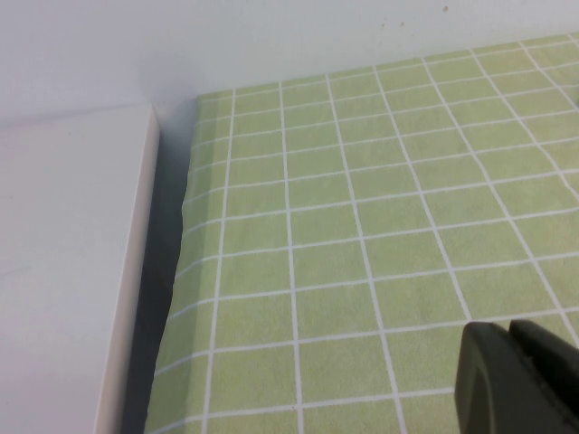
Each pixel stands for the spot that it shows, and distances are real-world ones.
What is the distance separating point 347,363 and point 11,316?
229 millimetres

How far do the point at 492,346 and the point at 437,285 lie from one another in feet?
0.788

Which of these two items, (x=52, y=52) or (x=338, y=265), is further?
(x=52, y=52)

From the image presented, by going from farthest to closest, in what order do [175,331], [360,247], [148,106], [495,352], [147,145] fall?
[148,106]
[147,145]
[360,247]
[175,331]
[495,352]

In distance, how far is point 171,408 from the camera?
0.289 meters

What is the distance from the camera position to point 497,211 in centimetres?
36.8

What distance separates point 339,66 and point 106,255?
308 mm

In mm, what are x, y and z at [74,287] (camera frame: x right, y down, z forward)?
(-149, 47, 377)

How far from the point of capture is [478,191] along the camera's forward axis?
1.268 feet

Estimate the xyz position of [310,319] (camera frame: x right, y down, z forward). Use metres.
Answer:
(0.012, 0.060, 0.320)

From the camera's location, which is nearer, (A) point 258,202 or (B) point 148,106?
(A) point 258,202

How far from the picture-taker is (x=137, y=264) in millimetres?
406

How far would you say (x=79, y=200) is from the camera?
1.504 feet

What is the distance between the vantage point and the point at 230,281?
0.354 metres

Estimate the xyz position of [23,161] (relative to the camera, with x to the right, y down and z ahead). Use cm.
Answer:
(-25.6, -5.5, 52.3)

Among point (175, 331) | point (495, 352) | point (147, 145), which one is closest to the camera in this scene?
point (495, 352)

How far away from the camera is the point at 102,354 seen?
327 millimetres

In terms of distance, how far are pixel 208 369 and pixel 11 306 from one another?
6.33 inches

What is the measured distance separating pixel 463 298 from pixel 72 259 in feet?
0.897

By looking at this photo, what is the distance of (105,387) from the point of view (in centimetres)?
31.2

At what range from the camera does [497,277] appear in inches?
12.77

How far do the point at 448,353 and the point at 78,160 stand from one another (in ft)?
1.242

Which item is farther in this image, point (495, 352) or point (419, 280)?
point (419, 280)
